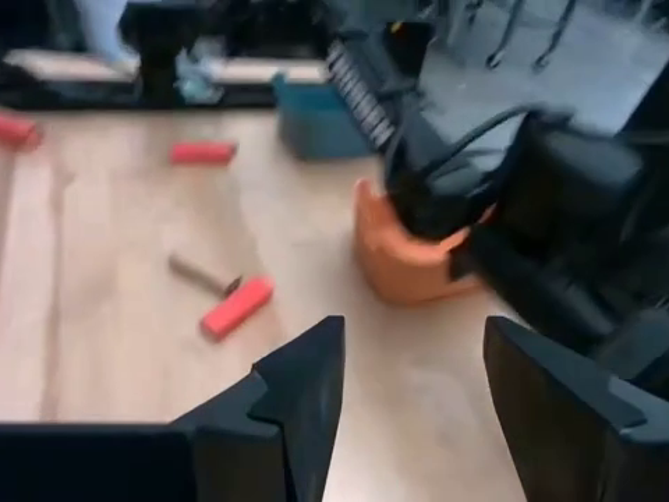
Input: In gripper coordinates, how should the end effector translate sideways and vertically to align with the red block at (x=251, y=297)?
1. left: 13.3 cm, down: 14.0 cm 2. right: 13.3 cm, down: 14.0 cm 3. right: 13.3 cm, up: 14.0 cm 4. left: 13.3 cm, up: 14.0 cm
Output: 1
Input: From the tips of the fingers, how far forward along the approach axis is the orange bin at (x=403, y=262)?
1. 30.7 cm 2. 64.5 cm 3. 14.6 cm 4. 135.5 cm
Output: 1
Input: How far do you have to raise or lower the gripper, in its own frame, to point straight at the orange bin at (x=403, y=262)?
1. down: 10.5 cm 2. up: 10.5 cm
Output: 1
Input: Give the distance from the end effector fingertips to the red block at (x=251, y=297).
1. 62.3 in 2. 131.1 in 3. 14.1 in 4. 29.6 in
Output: 3
